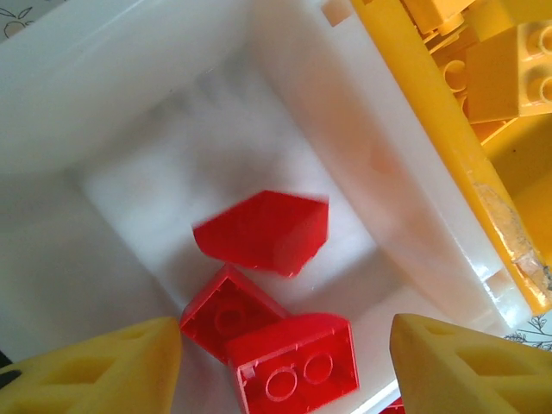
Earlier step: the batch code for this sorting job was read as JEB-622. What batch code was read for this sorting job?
JEB-622
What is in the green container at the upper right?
That container is yellow, not green; it holds yellow bricks.
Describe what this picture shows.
A gripper with yellow fingers is above a white container holding a few red toy bricks, with a yellow container of yellow bricks beside it.
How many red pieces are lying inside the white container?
Three
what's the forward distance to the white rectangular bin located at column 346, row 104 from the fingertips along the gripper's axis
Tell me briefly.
Estimated 3.1 cm.
